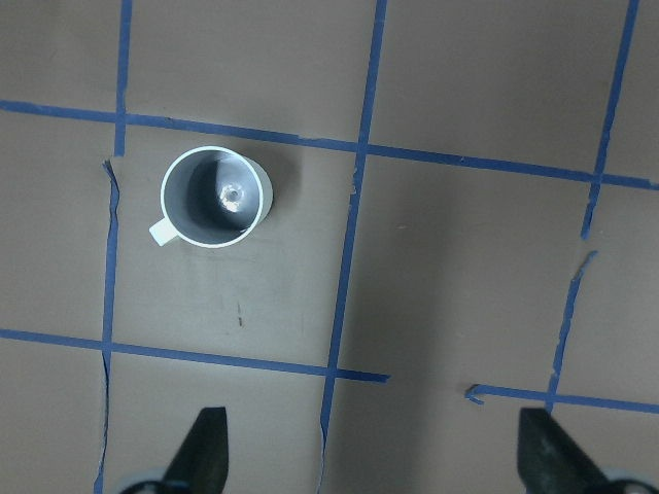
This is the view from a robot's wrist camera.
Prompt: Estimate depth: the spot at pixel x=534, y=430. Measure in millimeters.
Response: Roughly 134 mm.

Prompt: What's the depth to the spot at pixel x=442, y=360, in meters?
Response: Somewhere near 0.512 m.

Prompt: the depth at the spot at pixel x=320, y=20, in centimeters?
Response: Somewhere near 45.7 cm.

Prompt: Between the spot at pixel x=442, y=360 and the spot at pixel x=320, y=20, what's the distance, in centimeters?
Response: It comes to 36.8 cm.

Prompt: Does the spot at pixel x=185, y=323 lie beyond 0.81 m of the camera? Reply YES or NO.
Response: NO

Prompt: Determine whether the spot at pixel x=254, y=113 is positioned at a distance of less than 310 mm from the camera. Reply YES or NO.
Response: NO

